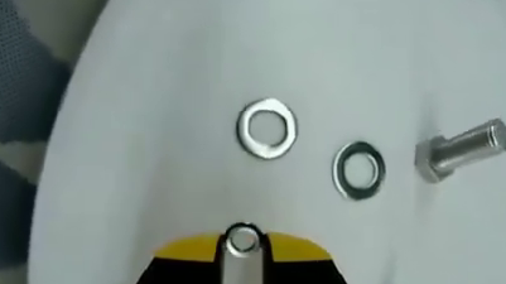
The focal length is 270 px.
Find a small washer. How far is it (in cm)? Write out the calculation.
Pixel: (266, 152)
Endpoints: (266, 99), (266, 159)
Span in pixels = 159 - 99 = 60 px
Physical span ≈ 3.6 cm
Distance from the camera = focal length · physical span / span in pixels = 270 · 3.6 / 60 = 16.2 cm
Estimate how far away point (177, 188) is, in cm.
14.4
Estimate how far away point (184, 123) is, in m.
0.156
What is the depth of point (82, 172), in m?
0.146
